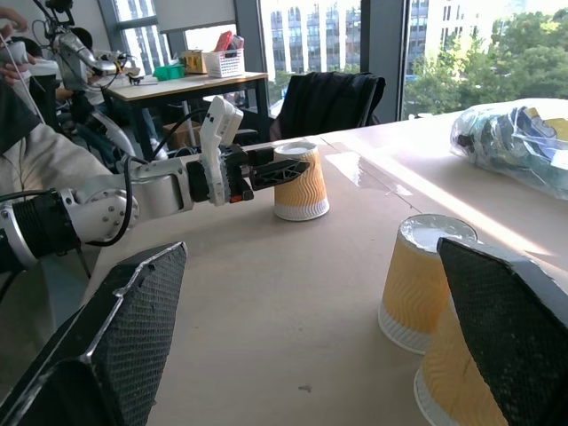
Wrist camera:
1. Now determine: the spot at pixel (12, 256) or the spot at pixel (116, 228), which is farther from the camera?
That's the spot at pixel (116, 228).
2. Taking the spot at pixel (218, 129) as the reference, how far behind it is the spot at pixel (313, 86) in depth?
84.4 centimetres more distance.
3. Is it the case that the spot at pixel (536, 138) lies farther from the camera than the spot at pixel (351, 331)? True or false?
True.
4. depth of the spot at pixel (204, 364)
About 26.7 centimetres from the camera.
5. Now find how far the spot at pixel (12, 256) is from the spot at pixel (218, 129).
I get 21.8 centimetres.
